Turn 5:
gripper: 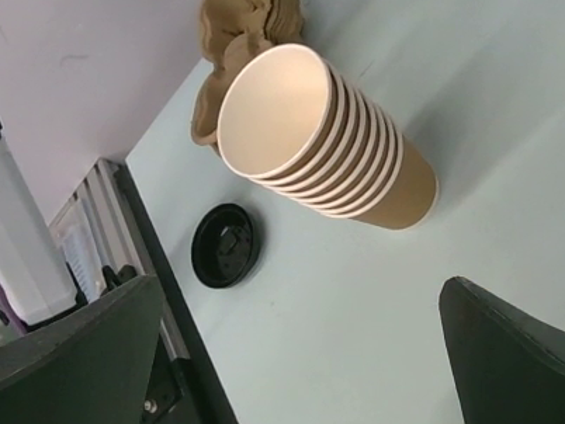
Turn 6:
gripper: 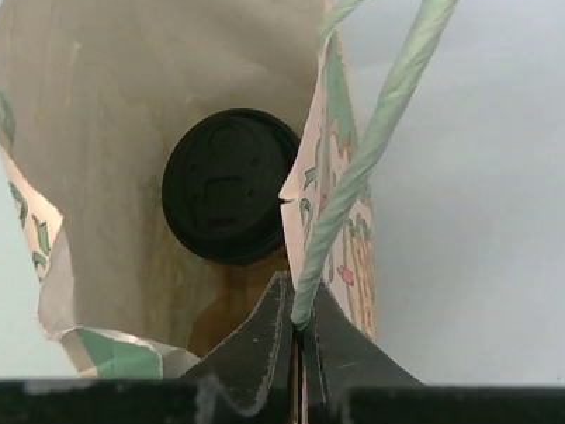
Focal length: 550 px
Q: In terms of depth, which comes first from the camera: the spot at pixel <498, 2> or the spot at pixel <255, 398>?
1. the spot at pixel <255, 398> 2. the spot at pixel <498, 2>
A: 1. the spot at pixel <255, 398>
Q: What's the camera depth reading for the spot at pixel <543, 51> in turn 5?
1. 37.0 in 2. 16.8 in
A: 2. 16.8 in
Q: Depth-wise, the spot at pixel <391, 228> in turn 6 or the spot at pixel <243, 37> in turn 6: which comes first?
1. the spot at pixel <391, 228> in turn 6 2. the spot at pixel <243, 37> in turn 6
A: 2. the spot at pixel <243, 37> in turn 6
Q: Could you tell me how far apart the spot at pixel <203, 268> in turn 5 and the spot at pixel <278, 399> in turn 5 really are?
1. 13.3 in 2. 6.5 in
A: 2. 6.5 in
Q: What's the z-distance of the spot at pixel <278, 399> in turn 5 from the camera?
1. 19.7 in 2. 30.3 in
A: 1. 19.7 in
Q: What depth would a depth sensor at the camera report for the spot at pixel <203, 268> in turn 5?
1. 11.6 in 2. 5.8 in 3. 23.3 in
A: 3. 23.3 in
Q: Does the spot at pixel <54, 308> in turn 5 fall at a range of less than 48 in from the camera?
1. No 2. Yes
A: 2. Yes
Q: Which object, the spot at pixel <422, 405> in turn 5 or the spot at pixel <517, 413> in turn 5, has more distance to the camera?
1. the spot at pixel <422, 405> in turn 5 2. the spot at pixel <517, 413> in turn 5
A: 1. the spot at pixel <422, 405> in turn 5
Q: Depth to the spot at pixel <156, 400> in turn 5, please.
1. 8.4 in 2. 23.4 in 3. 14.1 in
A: 2. 23.4 in
